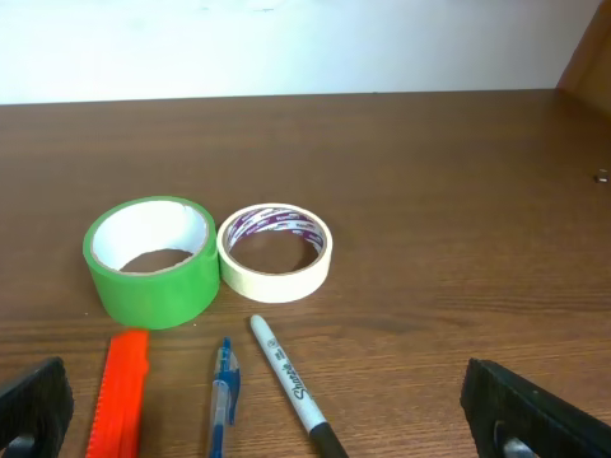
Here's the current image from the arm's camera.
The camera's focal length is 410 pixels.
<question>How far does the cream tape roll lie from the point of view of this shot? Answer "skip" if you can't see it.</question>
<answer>~34.5 centimetres.</answer>
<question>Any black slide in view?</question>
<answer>No.</answer>
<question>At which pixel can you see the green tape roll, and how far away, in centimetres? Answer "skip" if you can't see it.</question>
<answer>(150,260), 32.5 centimetres</answer>
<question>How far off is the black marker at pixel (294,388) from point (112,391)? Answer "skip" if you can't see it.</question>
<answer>~10.7 centimetres.</answer>
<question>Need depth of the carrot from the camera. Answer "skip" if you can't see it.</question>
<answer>skip</answer>
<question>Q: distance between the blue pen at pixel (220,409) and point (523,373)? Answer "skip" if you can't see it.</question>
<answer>~19.4 centimetres.</answer>
